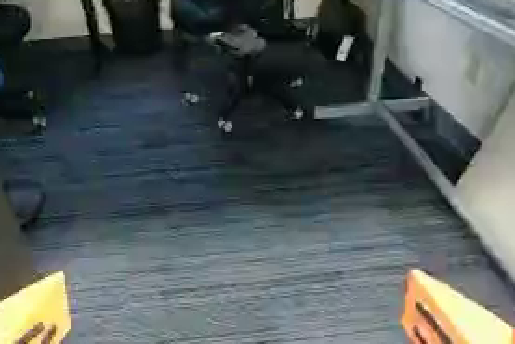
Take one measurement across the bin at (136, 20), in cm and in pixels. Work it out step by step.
Actual span ≈ 30.6 cm
Edges: (110, 20), (158, 20)
Apparent span = 158 − 110 = 48 px
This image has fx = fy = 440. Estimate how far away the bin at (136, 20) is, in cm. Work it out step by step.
Distance = focal length × actual span ÷ apparent span = 440 × 30.6 ÷ 48 = 280.5 cm
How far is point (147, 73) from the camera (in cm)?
269.2
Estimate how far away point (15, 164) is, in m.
1.939
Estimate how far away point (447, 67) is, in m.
1.911
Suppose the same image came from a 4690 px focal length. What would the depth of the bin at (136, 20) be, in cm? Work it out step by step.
Distance = focal length × actual span ÷ apparent span = 4690 × 30.6 ÷ 48 = 2989.9 cm
